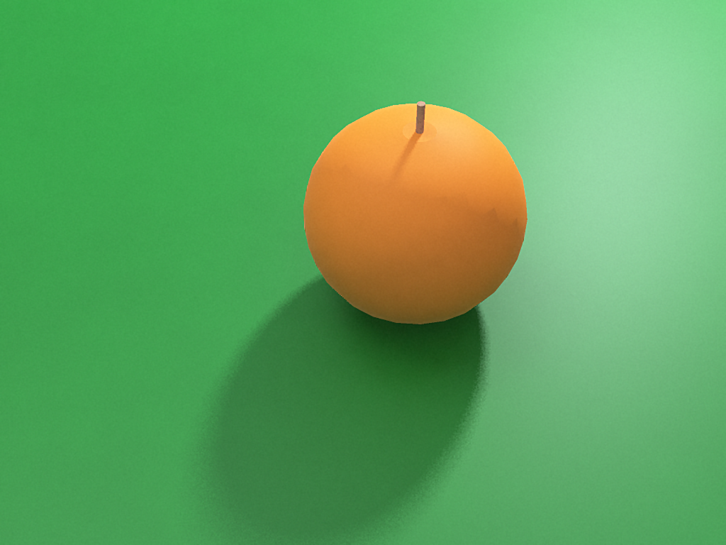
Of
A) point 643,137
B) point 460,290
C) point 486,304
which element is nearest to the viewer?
point 460,290

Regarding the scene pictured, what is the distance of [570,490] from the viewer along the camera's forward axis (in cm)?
28.6

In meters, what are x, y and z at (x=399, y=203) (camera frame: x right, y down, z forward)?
(0.011, -0.020, 0.286)

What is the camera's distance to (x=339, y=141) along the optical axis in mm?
306

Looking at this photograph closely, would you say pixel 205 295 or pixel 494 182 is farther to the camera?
pixel 205 295

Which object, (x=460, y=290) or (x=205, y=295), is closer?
(x=460, y=290)

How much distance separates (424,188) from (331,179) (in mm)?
30

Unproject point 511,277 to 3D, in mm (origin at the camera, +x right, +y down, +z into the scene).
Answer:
(53, 2, 348)

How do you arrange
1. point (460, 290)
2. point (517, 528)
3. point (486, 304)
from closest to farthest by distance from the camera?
point (517, 528) → point (460, 290) → point (486, 304)

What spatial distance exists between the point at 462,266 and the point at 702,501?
97mm

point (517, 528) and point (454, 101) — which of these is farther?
point (454, 101)

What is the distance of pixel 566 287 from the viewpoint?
0.34m

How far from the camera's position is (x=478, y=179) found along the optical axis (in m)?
0.29

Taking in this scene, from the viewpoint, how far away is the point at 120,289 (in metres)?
0.34

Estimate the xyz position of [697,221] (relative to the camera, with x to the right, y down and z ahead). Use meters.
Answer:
(0.127, -0.019, 0.370)

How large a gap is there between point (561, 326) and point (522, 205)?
1.98 inches

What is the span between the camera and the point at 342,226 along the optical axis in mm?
294

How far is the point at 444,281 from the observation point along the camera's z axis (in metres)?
0.29

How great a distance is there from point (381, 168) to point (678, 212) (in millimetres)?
142

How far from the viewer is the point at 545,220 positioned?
36.9cm

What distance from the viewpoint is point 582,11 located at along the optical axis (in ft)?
1.56

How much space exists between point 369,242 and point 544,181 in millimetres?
122
